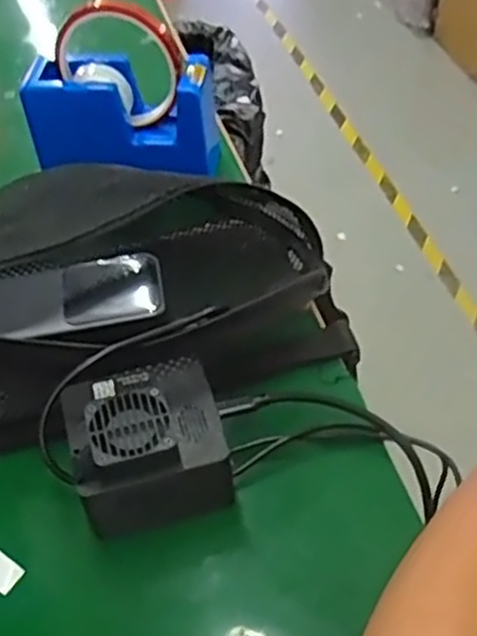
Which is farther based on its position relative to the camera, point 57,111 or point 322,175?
point 322,175

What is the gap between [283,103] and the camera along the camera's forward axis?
6.810 feet

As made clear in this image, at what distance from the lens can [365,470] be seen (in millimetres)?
401

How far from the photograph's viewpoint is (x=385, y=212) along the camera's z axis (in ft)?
5.802

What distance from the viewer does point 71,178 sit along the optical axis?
0.498 m

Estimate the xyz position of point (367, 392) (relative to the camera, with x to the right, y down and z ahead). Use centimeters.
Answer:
(22.4, 13.3, 129.8)

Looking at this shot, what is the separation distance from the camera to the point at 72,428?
1.246ft

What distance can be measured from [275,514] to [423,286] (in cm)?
125.7

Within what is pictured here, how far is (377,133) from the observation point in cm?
196.6

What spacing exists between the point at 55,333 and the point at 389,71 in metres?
1.960

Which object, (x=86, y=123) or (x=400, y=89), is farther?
(x=400, y=89)

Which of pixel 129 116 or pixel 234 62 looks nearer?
pixel 129 116

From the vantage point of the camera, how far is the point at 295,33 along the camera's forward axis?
93.55 inches

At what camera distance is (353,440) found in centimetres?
41.2

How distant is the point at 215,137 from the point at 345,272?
101.9 cm

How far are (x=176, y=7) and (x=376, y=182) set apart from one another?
3.638 ft

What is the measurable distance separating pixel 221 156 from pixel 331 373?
0.798 feet

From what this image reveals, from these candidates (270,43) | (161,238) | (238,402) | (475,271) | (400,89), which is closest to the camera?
(238,402)

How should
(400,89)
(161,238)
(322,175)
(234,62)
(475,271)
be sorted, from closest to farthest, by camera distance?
1. (161,238)
2. (234,62)
3. (475,271)
4. (322,175)
5. (400,89)

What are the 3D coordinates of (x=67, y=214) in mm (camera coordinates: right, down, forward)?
(-101, -58, 455)

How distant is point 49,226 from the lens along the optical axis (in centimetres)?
44.4

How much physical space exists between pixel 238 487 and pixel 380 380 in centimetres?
96.0

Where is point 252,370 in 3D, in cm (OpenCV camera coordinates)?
(0.8, 3.2, 44.2)
